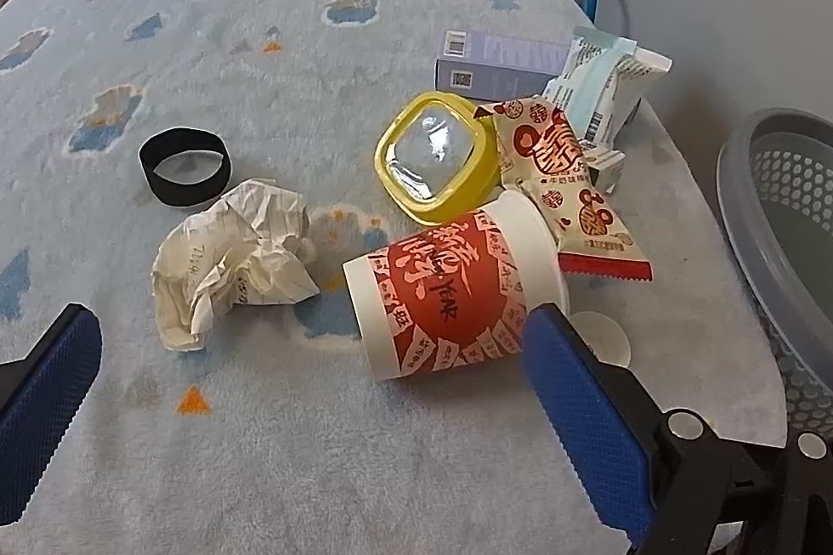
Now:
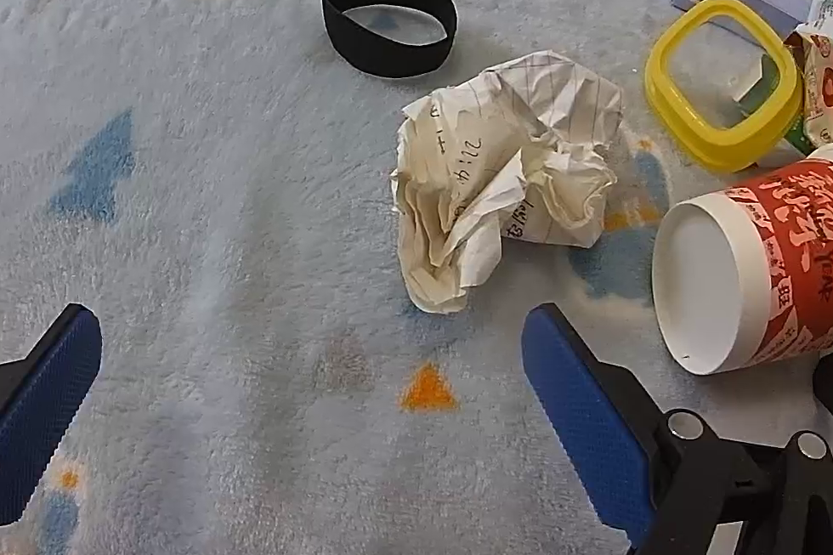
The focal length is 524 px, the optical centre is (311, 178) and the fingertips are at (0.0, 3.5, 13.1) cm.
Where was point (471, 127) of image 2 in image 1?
[197, 239]
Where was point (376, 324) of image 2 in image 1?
[164, 365]
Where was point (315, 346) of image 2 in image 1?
[128, 380]
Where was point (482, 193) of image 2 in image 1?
[203, 278]
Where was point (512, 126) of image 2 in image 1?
[230, 233]
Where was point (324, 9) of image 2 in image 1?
[142, 165]
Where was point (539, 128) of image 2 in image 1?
[250, 231]
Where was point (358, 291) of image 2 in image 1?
[154, 347]
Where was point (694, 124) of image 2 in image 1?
[408, 198]
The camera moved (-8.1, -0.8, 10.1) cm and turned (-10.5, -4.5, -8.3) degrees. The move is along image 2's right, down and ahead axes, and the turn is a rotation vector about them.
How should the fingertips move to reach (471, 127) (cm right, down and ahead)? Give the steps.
Match in image 1: (197, 239)
Lens distortion: small
With the camera's turn undone = (197, 239) rotated by (10.5, 4.5, 8.3) degrees = (239, 129)
Disparity in x = 239 - 471 = -232 px
Pixels from centre = 239 - 311 = -72 px
Depth = (focal length × move right - pixels from centre × move ahead) / disparity = (524 × (-8.1) - (-72) × 10.1) / (-232) = (-4244.4 - (-727.2)) / (-232) = -3517.2 / (-232) = 15.2 cm
Right of the camera ≈ 4.8 cm
Down from the camera ≈ -1.5 cm
Offset = (right, down, depth) - fingertips = (4.8, -1.5, 15.2) - (0.0, 3.5, 13.1) = (4.8, -5.0, 2.1) cm
If I closed now, would that point be between the fingertips? no
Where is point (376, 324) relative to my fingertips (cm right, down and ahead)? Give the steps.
Match in image 1: (164, 365)
Lens distortion: too large to triangulate
Depth by eye ≈ 15.2 cm
Right of the camera ≈ 2.0 cm
Down from the camera ≈ 4.4 cm
Offset = (right, down, depth) - fingertips = (2.0, 4.4, 15.2) - (0.0, 3.5, 13.1) = (2.0, 0.9, 2.1) cm
If I closed now, would that point be between the fingertips? no
